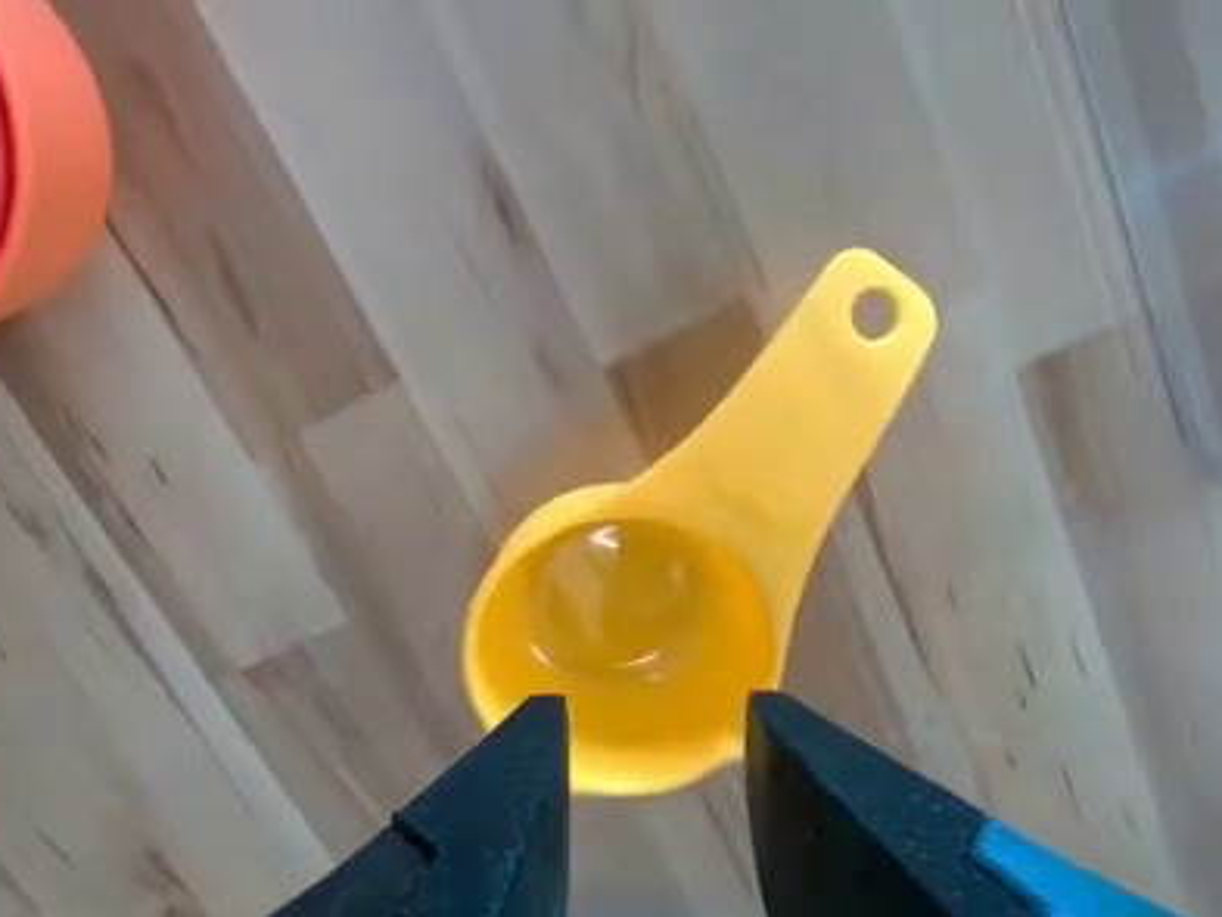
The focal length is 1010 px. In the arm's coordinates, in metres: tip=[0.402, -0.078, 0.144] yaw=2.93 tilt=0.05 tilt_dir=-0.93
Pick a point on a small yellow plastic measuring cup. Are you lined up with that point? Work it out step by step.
Small yellow plastic measuring cup: at (629, 623)
Where the gripper would land: (644, 483)
Offset right in the image ≈ -0.001 m
Offset up in the image ≈ -0.047 m
Image right, in the arm's axes = (cos(yaw), sin(yaw)) = (cos(2.93), sin(2.93)) = (-0.978, 0.210)
Image up, in the arm's axes = (-sin(yaw), cos(yaw)) = (-0.210, -0.978)
Move = offset right × image right + offset up × image up = -0.001 × (-0.978, 0.210) + (-0.047) × (-0.210, -0.978) = (0.011, 0.046) m
Goal = tip + move = (0.402, -0.078) + (0.011, 0.046) = (0.413, -0.032) m
Length of the move = √(0.011² + 0.046²) = 0.047 m
Lined up (within 0.02 m)? 0.047 ≥ 0.02, so no
